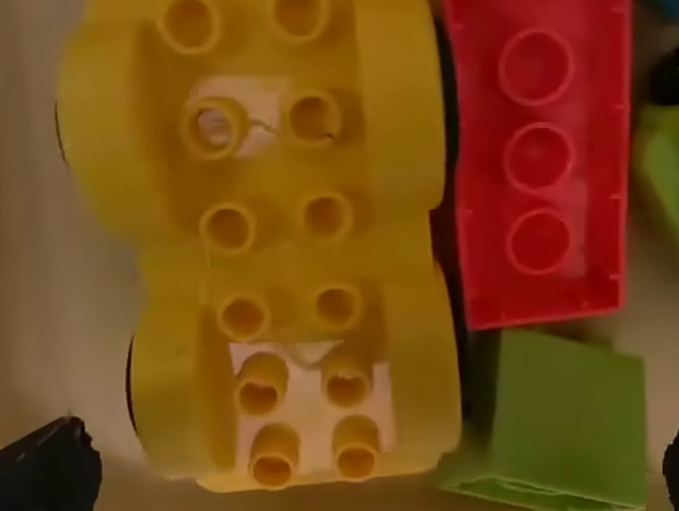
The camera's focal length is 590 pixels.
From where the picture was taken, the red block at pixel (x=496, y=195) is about 4.3 inches away.
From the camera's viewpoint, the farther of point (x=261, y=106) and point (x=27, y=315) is point (x=27, y=315).
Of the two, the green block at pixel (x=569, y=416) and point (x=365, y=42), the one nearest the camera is point (x=365, y=42).
